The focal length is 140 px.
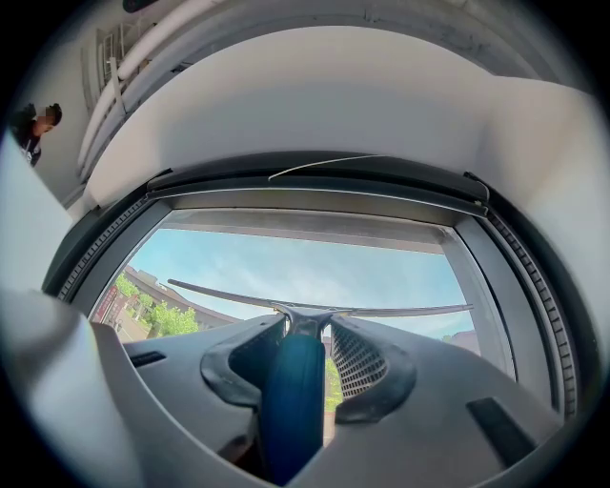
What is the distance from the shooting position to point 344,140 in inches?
9.58

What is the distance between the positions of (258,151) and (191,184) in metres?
0.16

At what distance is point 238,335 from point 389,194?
0.701 feet

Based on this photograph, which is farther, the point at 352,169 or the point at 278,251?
the point at 278,251

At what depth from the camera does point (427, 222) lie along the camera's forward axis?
24.4 centimetres

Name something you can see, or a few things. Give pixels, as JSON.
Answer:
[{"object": "distant person", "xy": [33, 129]}]

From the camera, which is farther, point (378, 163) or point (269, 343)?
point (378, 163)

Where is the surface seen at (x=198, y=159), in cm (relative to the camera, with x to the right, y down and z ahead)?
(-30.4, -23.8, 30.6)

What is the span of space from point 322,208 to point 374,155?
0.13m

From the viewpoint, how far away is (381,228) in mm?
286

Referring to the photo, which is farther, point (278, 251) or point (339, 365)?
point (278, 251)

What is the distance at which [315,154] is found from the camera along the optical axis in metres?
0.20

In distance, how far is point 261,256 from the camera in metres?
0.33

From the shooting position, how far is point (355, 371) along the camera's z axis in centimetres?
7.2

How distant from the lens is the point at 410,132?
0.656ft

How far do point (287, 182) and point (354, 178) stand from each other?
9.3 cm

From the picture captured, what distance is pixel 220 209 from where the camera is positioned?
30.6 cm

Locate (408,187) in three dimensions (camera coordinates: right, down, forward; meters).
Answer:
(0.139, -0.082, 0.170)
